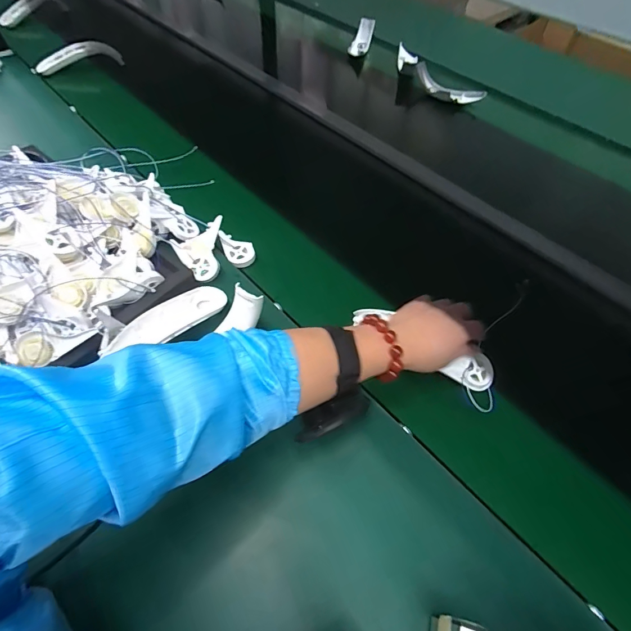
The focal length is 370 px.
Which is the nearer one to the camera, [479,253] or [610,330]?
[610,330]

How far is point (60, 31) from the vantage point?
3.848ft

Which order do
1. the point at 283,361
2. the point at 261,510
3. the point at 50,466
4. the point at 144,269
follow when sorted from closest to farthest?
the point at 50,466
the point at 283,361
the point at 261,510
the point at 144,269

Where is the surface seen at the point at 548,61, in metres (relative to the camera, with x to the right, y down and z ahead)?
(0.806, -0.878, 1.287)

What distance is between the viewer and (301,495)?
0.418m

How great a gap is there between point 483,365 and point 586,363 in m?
0.305

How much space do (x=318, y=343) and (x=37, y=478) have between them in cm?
22.8

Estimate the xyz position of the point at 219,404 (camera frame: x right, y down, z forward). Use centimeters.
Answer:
(-7.0, 6.4, 26.8)

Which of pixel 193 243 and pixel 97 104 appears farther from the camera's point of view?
pixel 97 104

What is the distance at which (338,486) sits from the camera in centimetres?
42.1

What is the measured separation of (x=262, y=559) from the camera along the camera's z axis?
1.250ft

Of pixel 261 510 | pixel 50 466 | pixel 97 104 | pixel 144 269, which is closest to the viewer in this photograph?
pixel 50 466

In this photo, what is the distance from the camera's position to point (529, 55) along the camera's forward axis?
4.298 feet

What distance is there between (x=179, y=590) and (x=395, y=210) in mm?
1287

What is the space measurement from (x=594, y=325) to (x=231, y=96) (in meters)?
1.784

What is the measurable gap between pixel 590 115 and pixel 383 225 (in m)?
0.818

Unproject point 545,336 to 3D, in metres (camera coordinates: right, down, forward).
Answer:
(0.441, 0.040, 0.715)

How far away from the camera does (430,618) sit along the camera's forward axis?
0.341 meters

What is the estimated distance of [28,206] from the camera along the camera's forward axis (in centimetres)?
50.3

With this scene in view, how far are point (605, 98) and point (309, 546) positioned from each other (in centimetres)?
165.5

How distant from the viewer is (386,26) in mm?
1437

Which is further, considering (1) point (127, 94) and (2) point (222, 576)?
(1) point (127, 94)

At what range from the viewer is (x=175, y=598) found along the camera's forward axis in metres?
0.358
